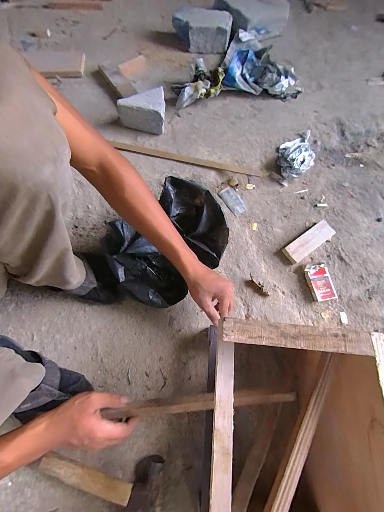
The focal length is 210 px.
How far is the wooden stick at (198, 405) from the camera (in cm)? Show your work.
Edges: (100, 413), (294, 392)
Physical size ≈ 32.6 cm
Apparent size = √((294 - 100)² + (413 - 392)²) = 195 px
Distance from the camera = focal length × physical size / apparent size = 210 × 32.6 / 195 = 35.1 cm
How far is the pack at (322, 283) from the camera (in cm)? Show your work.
Edges: (313, 264), (326, 301)
Physical size ≈ 9.8 cm
Apparent size = √((326 - 313)² + (301 - 264)²) = 39 px
Distance from the camera = focal length × physical size / apparent size = 210 × 9.8 / 39 = 52.8 cm
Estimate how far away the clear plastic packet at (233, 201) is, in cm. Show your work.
Edges: (223, 188), (242, 213)
Physical size ≈ 9.0 cm
Apparent size = √((242 - 223)² + (213 - 188)²) = 31 px
Distance from the camera = focal length × physical size / apparent size = 210 × 9.0 / 31 = 61.0 cm
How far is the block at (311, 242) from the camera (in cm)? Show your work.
Edges: (286, 258), (329, 225)
Physical size ≈ 14.7 cm
Apparent size = √((329 - 286)² + (258 - 225)²) = 54 px
Distance from the camera = focal length × physical size / apparent size = 210 × 14.7 / 54 = 57.2 cm
